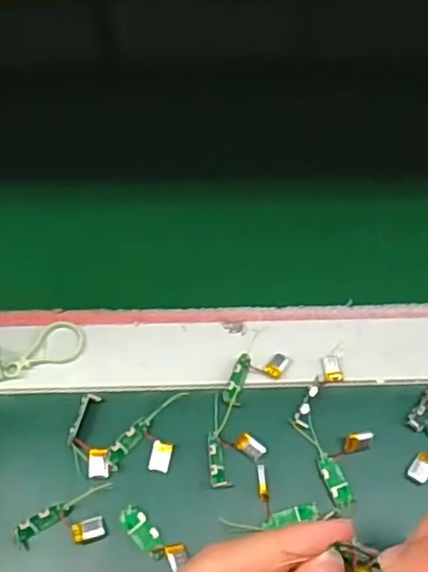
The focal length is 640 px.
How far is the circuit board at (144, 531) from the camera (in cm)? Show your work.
Endpoints: (124, 508), (161, 556)
Physical size: about 3.0 cm
Apparent size = sqrt((161 - 124)^2 + (556 - 508)^2) = 61 px
Depth = focal length * physical size / apparent size = 640 * 3.0 / 61 = 31.5 cm
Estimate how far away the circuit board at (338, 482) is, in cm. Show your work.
Endpoints: (323, 456), (348, 508)
Physical size: about 3.0 cm
Apparent size = sqrt((348 - 323)^2 + (508 - 456)^2) = 58 px
Depth = focal length * physical size / apparent size = 640 * 3.0 / 58 = 33.1 cm
